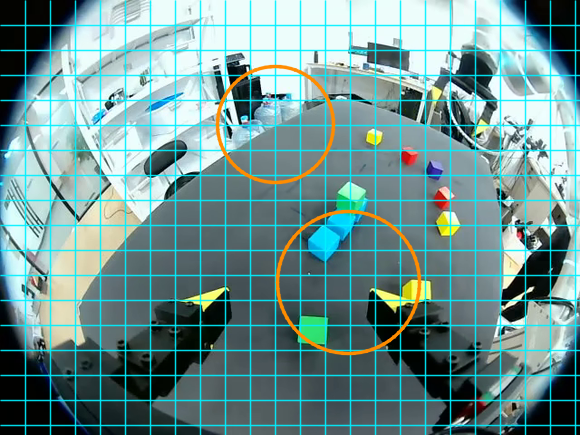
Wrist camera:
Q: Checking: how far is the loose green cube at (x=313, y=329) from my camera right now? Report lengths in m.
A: Roughly 0.175 m.
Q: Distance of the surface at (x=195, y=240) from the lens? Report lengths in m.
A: Roughly 0.282 m from the viewpoint.
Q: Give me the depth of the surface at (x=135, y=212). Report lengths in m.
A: About 1.088 m.
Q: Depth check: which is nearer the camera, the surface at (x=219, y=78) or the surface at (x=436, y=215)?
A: The surface at (x=436, y=215) is the nearer one.
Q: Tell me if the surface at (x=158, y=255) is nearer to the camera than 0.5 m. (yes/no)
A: Yes
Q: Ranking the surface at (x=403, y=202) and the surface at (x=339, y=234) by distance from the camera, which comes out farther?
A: I'd go with the surface at (x=403, y=202).
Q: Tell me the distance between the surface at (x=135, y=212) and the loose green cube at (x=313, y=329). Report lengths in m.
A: approx 1.594 m
